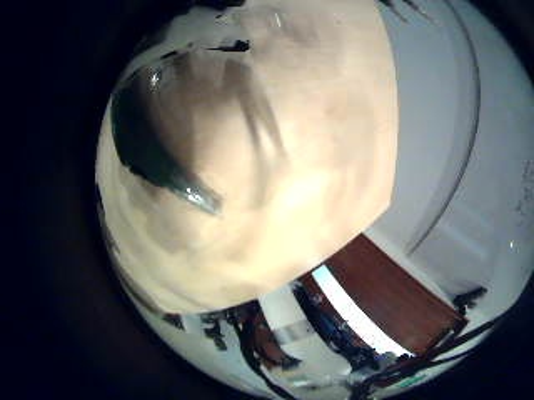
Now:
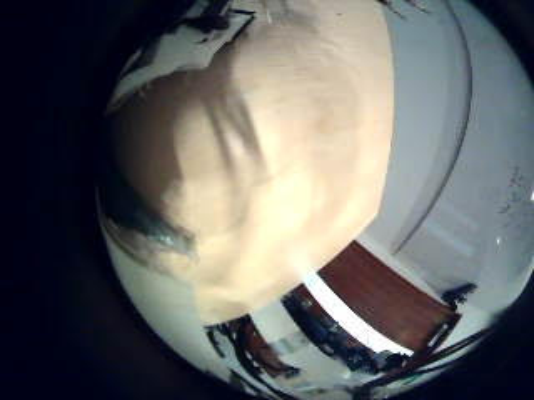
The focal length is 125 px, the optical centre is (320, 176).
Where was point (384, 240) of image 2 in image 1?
[398, 240]
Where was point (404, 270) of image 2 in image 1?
[417, 272]
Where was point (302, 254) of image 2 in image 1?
[315, 238]
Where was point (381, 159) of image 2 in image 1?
[390, 152]
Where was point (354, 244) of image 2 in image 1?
[368, 243]
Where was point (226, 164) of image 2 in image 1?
[257, 149]
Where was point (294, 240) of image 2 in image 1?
[308, 223]
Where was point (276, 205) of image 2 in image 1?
[294, 187]
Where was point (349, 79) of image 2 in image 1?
[355, 80]
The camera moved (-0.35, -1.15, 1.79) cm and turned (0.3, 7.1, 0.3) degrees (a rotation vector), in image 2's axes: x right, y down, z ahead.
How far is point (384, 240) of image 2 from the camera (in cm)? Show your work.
Same point in image 1: (398, 240)
Lens distortion: too large to triangulate
Depth by eye ≈ 112.5 cm
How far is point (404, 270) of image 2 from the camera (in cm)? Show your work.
Same point in image 1: (417, 272)
Lens distortion: too large to triangulate
Depth by eye ≈ 93.5 cm
